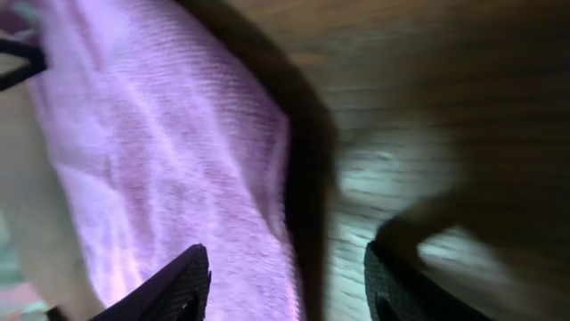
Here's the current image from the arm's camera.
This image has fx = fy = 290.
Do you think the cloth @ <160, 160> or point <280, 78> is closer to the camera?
point <280, 78>
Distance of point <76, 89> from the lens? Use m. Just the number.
0.209
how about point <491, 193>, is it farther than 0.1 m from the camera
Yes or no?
no
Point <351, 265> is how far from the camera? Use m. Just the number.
0.103
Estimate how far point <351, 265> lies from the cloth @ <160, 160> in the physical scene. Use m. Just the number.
0.111
